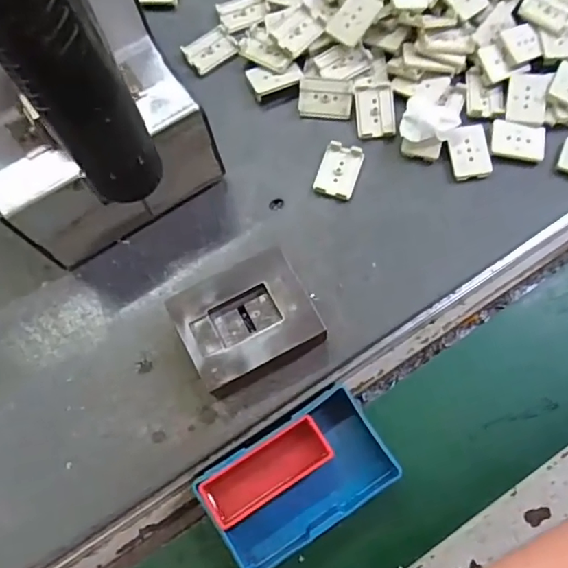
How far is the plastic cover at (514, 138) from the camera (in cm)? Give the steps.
Edges: (491, 136), (545, 146)
Real size ~ 3.9 cm
Size in the image = sqrt((545 - 491)**2 + (146 - 136)**2) = 55 px
Focal length ~ 550 px
Distance = focal length * real size / size in the image = 550 * 3.9 / 55 = 39.0 cm
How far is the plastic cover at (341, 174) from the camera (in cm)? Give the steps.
Edges: (354, 145), (337, 199)
Real size ~ 4.0 cm
Size in the image = sqrt((354 - 337)**2 + (199 - 145)**2) = 57 px
Distance = focal length * real size / size in the image = 550 * 4.0 / 57 = 38.6 cm
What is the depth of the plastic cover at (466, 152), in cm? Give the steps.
Edges: (464, 126), (474, 178)
Real size ~ 3.8 cm
Size in the image = sqrt((474 - 464)**2 + (178 - 126)**2) = 53 px
Distance = focal length * real size / size in the image = 550 * 3.8 / 53 = 39.4 cm
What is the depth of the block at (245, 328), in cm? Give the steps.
Edges: (186, 350), (304, 289)
Real size ~ 8.5 cm
Size in the image = sqrt((304 - 186)**2 + (350 - 289)**2) = 133 px
Distance = focal length * real size / size in the image = 550 * 8.5 / 133 = 35.2 cm
